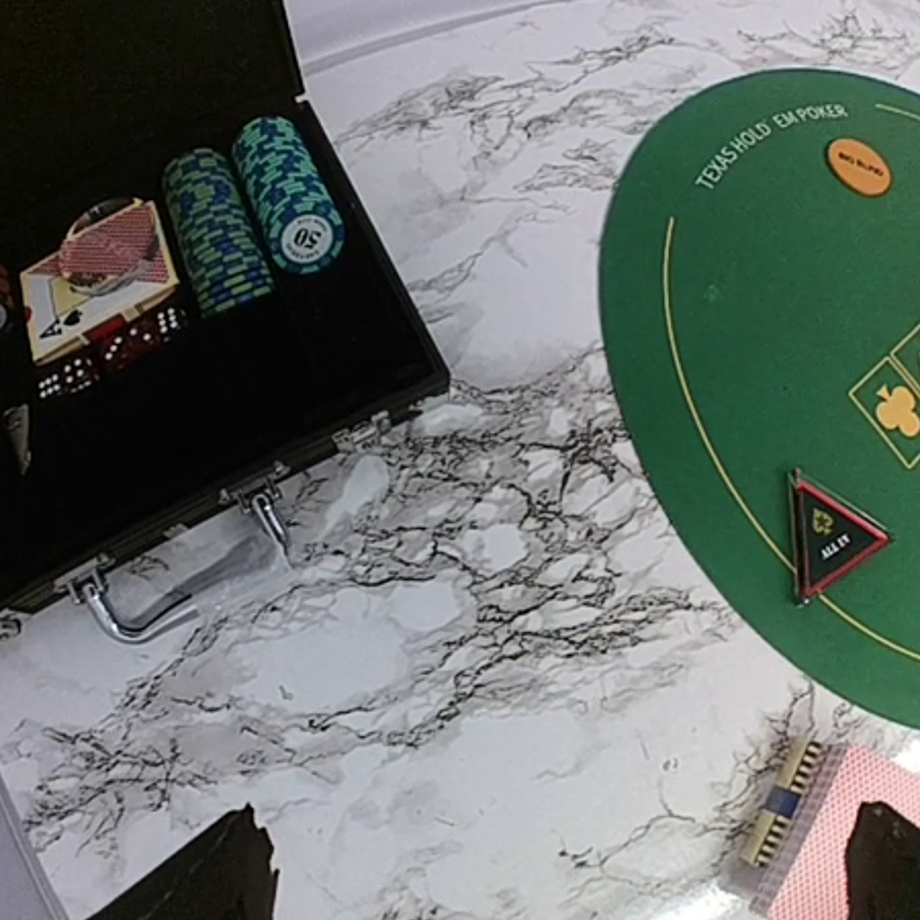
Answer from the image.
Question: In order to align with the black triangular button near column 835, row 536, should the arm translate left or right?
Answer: right

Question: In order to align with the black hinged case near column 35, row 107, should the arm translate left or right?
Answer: left

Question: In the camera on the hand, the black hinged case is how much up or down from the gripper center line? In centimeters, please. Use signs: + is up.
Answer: +16.7

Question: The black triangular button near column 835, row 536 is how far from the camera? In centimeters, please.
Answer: 33.4

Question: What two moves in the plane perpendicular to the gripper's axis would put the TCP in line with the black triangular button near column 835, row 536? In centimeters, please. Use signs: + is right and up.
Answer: (+14.5, -7.0)

